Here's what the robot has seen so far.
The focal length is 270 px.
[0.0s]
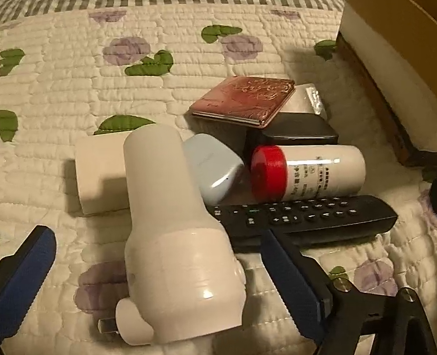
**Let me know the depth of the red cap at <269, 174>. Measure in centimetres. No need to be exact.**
16

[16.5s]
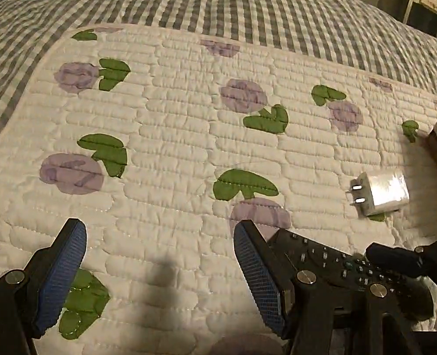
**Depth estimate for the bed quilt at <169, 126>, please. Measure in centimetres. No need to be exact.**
22

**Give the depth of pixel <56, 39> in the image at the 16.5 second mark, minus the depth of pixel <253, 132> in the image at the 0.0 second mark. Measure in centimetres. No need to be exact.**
4

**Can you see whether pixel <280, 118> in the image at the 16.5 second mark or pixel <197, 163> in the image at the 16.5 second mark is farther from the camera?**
pixel <280, 118> in the image at the 16.5 second mark

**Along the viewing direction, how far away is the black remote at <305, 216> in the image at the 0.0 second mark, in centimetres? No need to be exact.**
15

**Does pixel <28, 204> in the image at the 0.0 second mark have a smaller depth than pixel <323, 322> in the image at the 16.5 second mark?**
No

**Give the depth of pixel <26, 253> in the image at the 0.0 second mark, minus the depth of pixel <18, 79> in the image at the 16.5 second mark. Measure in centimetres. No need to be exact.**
-12

